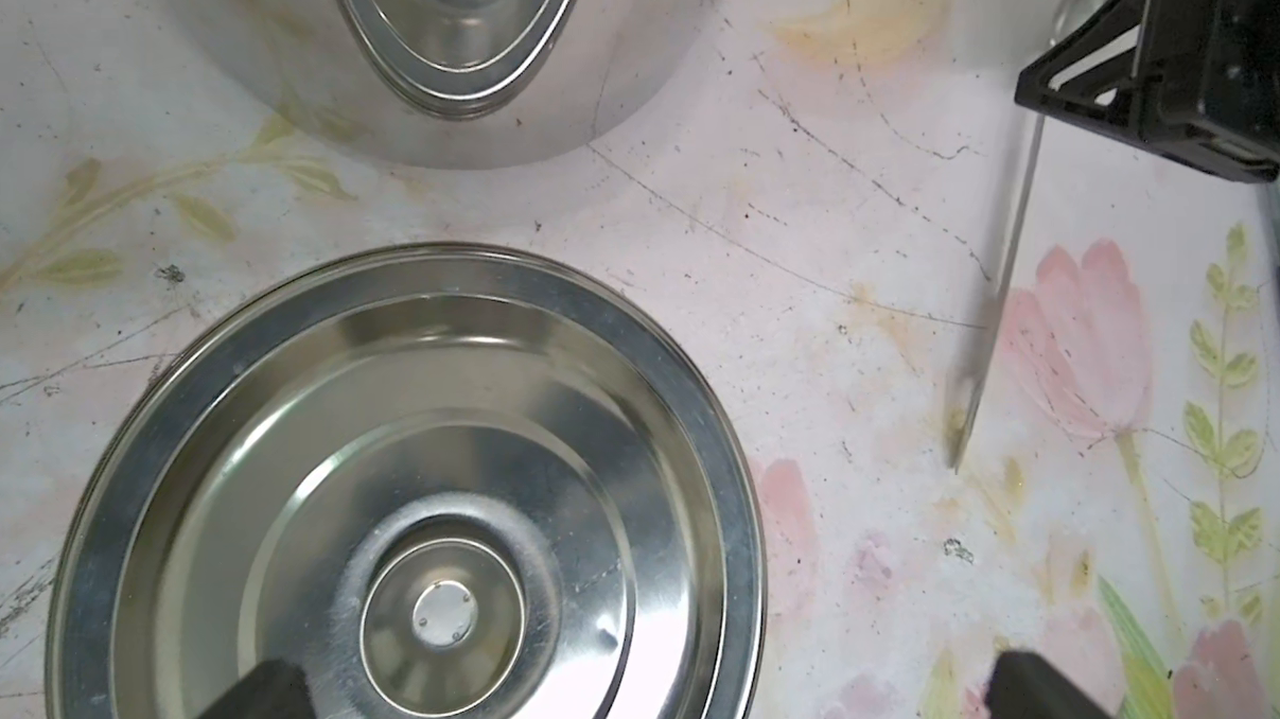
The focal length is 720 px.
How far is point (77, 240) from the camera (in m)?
0.266
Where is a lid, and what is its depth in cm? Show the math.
Location: (424, 488)
Endpoints: (55, 594), (761, 594)
Apparent size = 761 - 55 = 706 px
Real size ~ 26.4 cm
Depth = focal length * real size / apparent size = 720 * 26.4 / 706 = 26.9 cm
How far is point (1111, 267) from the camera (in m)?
0.398
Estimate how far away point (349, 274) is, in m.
0.288
